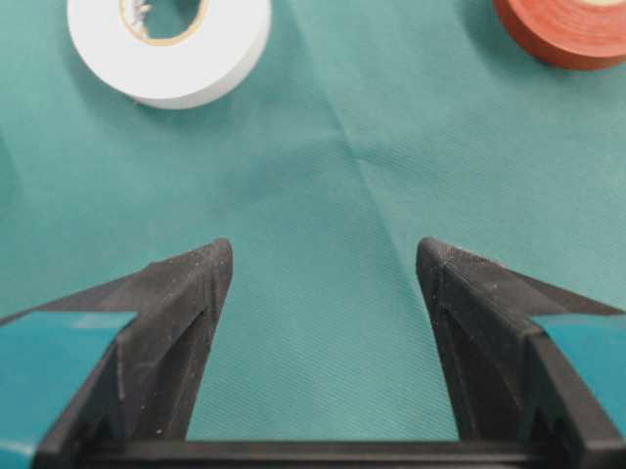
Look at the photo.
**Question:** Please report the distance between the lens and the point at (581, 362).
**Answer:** About 0.089 m from the camera.

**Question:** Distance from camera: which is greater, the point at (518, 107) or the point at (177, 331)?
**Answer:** I'd go with the point at (518, 107).

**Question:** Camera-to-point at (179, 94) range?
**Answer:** Approximately 0.236 m.

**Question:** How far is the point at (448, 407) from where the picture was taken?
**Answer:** It's about 0.238 m away.

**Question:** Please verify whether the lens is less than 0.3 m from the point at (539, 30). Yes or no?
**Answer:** yes

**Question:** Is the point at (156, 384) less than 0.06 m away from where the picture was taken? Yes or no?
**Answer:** no

